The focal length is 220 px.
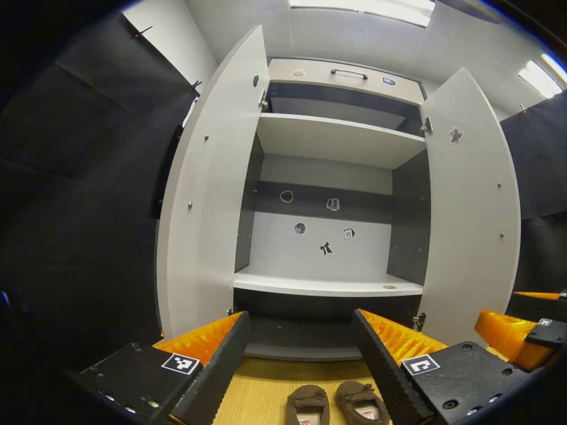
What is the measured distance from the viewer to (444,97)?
39.6 centimetres

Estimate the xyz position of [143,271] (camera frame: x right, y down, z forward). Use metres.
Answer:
(-0.685, 0.306, 0.824)

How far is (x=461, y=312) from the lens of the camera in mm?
282

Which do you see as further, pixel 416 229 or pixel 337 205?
pixel 337 205

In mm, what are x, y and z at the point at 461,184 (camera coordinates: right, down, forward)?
(413, -81, 367)

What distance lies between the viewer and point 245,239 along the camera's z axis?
0.682 metres

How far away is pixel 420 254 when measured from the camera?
519 mm

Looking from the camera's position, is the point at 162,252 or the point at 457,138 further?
the point at 457,138

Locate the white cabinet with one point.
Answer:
(327, 281)

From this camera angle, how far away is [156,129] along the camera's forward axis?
0.897 metres

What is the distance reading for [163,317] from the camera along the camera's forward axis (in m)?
0.177

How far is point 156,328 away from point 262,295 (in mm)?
733

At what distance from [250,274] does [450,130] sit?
2.437 feet

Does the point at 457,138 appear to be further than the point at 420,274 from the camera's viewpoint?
No

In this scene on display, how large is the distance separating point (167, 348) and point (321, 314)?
2.340 feet

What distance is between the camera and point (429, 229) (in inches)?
19.41

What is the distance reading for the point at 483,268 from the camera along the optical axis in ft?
0.846

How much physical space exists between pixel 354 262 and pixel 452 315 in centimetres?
46.1
